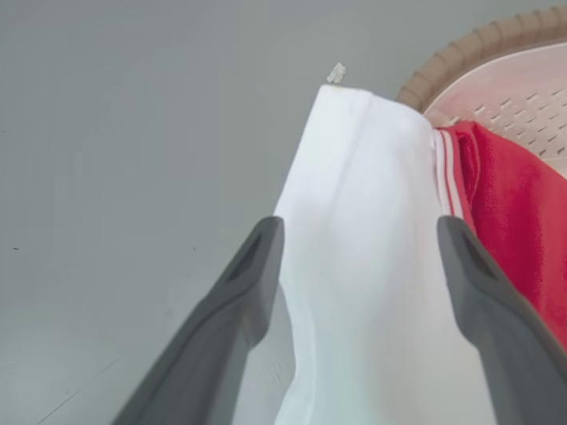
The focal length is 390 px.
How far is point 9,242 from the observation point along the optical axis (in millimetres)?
314

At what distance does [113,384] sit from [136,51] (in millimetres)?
232

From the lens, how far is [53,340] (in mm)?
304

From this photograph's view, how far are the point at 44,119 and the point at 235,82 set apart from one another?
0.14 metres

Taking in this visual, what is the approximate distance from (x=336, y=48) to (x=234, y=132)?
0.10 meters

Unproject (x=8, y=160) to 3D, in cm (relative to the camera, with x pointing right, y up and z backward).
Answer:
(-19.6, 3.9, -31.7)

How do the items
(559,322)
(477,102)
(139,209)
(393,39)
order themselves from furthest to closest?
(139,209)
(393,39)
(559,322)
(477,102)

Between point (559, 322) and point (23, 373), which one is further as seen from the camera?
point (23, 373)

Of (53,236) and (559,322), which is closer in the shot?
(559,322)

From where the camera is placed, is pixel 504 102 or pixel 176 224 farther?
pixel 176 224

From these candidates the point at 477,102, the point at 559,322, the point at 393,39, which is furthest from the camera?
the point at 393,39

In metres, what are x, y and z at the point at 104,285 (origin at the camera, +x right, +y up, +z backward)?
(-0.119, -0.048, -0.298)

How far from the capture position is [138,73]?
300 mm

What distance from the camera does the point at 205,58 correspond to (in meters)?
0.29

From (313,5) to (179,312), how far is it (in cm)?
23.6

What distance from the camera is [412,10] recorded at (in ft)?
0.85

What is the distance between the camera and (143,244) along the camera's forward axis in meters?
0.29

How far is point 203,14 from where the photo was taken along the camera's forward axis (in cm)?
29.2

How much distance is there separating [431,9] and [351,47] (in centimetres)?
6.6

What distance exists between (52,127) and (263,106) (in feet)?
0.51

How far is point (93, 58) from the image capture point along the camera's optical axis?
1.011 feet

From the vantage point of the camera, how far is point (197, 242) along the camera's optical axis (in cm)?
28.5

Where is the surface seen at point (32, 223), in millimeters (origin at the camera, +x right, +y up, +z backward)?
(-173, -6, -311)
